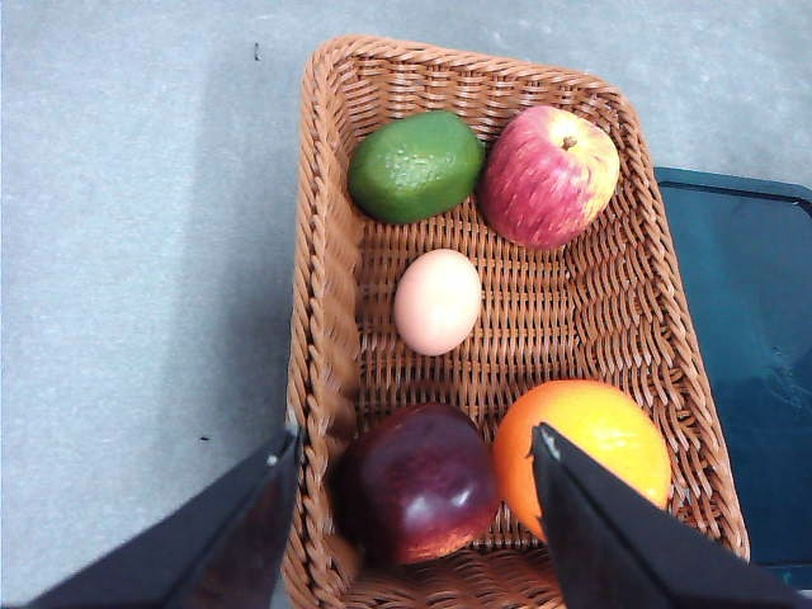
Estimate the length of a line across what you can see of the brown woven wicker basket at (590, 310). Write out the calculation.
Physical size ≈ 19.8 cm
Opposite edges: (292, 322), (690, 322)
Size in pixels = 690 − 292 = 398 px
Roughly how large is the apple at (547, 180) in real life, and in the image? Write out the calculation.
Physical size ≈ 7.5 cm
Opposite edges: (519, 243), (577, 117)
Size in pixels = √((577 − 519)² + (243 − 117)²) = 139 px
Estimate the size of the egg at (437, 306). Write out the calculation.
Physical size ≈ 5.5 cm
Opposite edges: (437, 250), (437, 354)
Size in pixels = 354 − 250 = 104 px
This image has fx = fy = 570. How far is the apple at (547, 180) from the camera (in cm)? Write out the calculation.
Distance from the camera = focal length × physical size / size in pixels = 570 × 7.5 / 139 = 30.8 cm
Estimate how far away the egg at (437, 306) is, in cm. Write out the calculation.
Distance from the camera = focal length × physical size / size in pixels = 570 × 5.5 / 104 = 30.1 cm
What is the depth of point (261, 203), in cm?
33.8
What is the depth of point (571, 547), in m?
0.10
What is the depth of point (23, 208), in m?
0.30
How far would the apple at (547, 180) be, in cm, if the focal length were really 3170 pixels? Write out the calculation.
Distance from the camera = focal length × physical size / size in pixels = 3170 × 7.5 / 139 = 171.0 cm
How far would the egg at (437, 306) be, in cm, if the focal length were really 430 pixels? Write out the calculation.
Distance from the camera = focal length × physical size / size in pixels = 430 × 5.5 / 104 = 22.7 cm
